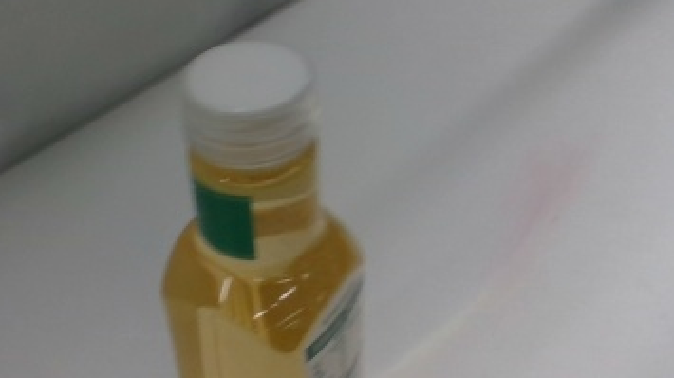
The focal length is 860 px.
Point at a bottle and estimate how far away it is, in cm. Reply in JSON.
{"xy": [262, 276], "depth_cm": 24.3}
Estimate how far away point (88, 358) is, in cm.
41.2
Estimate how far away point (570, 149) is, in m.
0.453
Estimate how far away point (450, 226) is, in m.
0.431
